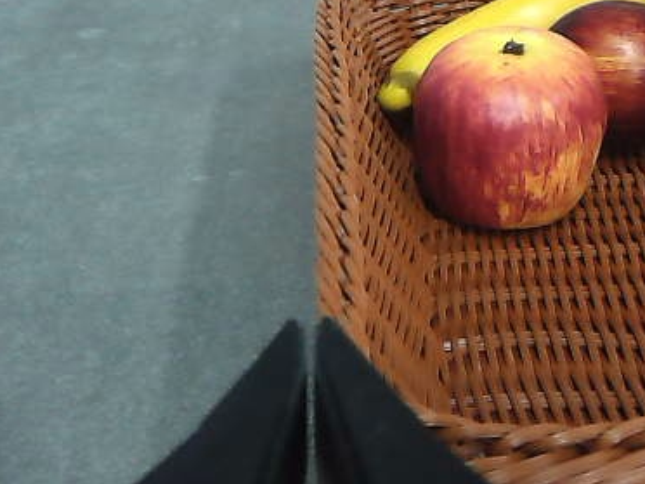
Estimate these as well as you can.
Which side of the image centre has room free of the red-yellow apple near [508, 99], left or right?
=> left
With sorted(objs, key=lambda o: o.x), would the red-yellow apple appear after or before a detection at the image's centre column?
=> after
